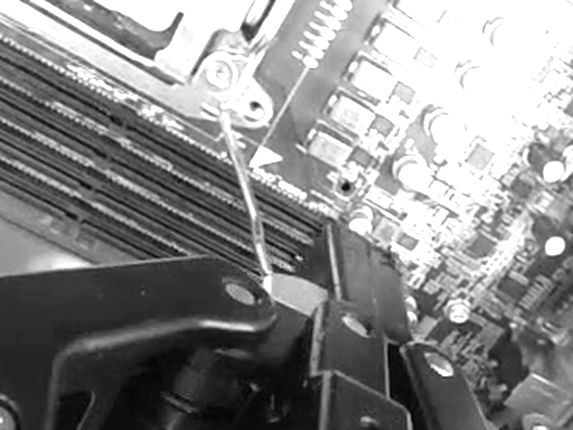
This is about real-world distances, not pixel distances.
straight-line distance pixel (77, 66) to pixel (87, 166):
1.1 inches
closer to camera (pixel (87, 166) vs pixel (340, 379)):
Pixel (340, 379)
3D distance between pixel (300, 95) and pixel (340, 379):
4.8 inches
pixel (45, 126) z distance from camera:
8.2 inches
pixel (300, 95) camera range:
8.1 inches
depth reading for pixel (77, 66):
8.0 inches
